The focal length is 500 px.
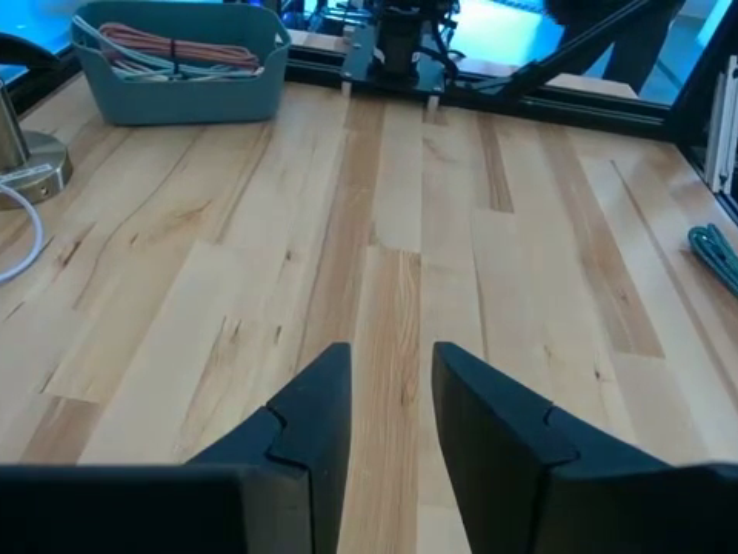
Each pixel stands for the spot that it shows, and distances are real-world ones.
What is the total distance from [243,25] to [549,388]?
566 mm

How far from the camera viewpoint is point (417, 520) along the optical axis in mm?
286

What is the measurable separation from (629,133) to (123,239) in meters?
0.718

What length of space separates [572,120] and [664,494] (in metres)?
0.807

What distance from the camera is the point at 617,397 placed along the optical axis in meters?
0.375

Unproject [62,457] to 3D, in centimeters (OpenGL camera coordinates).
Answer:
(-18.0, -10.6, -28.1)

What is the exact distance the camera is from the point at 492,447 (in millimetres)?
74

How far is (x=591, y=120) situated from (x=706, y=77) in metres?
0.150

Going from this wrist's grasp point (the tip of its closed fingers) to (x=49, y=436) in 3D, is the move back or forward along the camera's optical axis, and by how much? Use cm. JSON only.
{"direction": "forward", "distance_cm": 18.5}

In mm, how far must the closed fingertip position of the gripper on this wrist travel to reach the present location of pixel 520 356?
301

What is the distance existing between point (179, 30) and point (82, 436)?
0.517m

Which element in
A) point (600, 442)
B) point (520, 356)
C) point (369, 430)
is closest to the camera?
point (600, 442)

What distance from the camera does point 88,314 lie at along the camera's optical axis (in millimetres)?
372

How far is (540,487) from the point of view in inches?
2.38

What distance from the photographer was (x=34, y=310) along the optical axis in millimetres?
369

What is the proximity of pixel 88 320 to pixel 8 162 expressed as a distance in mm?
179

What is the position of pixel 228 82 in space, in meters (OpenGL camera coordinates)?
(-0.155, 0.214, -0.541)

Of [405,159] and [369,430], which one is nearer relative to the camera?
[369,430]

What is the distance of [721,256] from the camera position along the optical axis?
51.5cm

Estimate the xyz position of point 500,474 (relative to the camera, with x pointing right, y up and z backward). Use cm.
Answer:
(1.9, -2.9, -7.2)

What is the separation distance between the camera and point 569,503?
0.054 meters

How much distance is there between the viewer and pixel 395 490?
29.8 cm

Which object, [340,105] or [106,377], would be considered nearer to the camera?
[106,377]

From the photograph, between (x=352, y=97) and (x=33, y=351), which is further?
(x=352, y=97)

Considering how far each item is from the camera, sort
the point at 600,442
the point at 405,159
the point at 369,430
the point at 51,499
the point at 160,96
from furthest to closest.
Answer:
the point at 405,159
the point at 160,96
the point at 369,430
the point at 600,442
the point at 51,499

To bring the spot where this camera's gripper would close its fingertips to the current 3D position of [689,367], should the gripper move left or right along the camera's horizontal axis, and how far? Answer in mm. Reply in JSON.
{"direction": "right", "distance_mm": 254}

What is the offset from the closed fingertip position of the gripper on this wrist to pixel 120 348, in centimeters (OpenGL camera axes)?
(-18.6, -3.2, -24.2)
